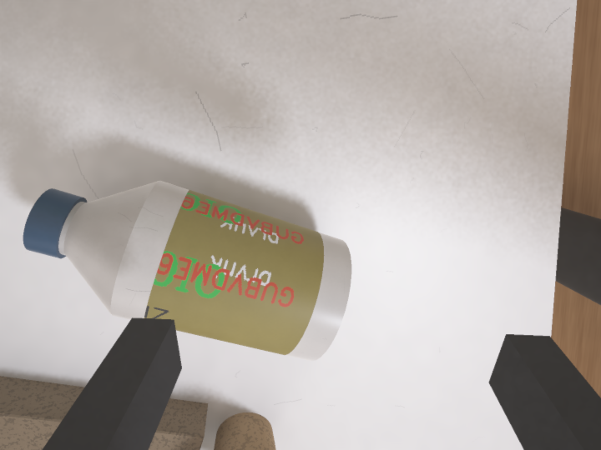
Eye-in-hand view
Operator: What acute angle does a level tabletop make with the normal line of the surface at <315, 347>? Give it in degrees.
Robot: 70
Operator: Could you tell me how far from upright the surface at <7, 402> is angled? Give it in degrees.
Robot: 0
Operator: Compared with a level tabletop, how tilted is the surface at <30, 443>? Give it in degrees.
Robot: 0
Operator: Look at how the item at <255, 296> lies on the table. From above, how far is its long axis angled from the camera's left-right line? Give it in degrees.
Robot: 21
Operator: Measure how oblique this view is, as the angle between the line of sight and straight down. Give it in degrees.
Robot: 19
